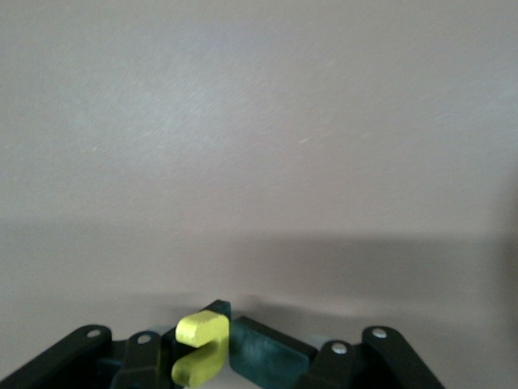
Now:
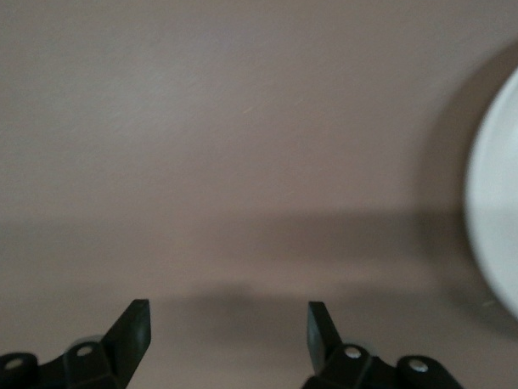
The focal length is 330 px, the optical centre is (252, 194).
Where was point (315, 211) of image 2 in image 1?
[375, 265]
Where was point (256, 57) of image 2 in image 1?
[318, 79]
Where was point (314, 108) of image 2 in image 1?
[383, 143]
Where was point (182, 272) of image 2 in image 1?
hidden
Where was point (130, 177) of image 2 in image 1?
[156, 208]
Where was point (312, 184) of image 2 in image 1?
[374, 233]
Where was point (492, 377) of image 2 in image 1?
out of view
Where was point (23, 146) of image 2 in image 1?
[35, 162]
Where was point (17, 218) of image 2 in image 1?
[18, 245]
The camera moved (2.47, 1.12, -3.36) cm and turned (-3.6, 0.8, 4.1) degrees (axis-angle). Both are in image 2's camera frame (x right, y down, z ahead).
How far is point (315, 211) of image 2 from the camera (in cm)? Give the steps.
Same point in image 1: (375, 265)
Lens distortion: small
Corrected for the turn = (375, 265) rotated by (3.6, -0.8, -4.1) degrees = (372, 235)
Shift in x = 372 - 315 = 57 px
Pixels from centre = 372 - 252 = 120 px
Depth = (focal length × move right - pixels from centre × move ahead) / shift = (330 × 2.47 - 120 × (-3.36)) / 57 = (815.1 - (-403.2)) / 57 = 1218.3 / 57 = 21.4 cm
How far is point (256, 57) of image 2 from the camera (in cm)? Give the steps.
Same point in image 1: (318, 79)
Lens distortion: small
Corrected for the turn = (318, 79) rotated by (3.6, -0.8, -4.1) degrees = (305, 51)
Shift in x = 305 - 256 = 49 px
Pixels from centre = 305 - 252 = 53 px
Depth = (focal length × move right - pixels from centre × move ahead) / shift = (330 × 2.47 - 53 × (-3.36)) / 49 = (815.1 - (-178.08)) / 49 = 993.18 / 49 = 20.3 cm
